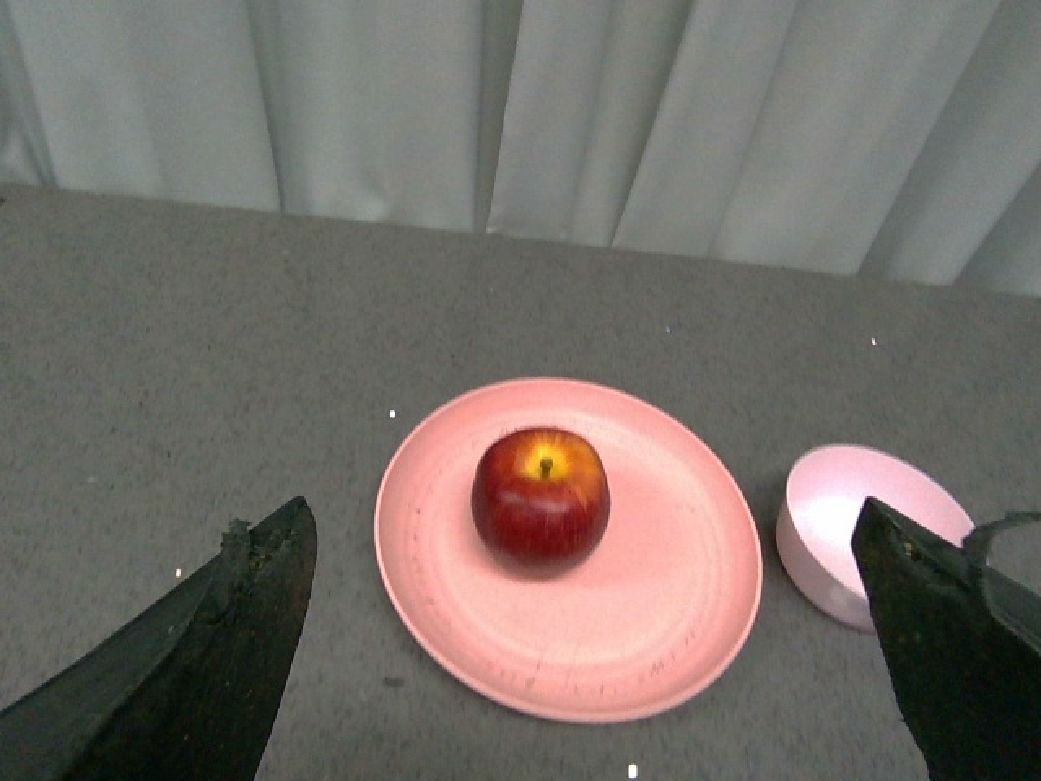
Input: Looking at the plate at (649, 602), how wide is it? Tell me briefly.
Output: Close to 0.22 meters.
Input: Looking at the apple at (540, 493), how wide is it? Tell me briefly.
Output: Close to 0.07 meters.
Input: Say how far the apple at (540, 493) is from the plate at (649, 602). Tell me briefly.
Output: Around 0.10 meters.
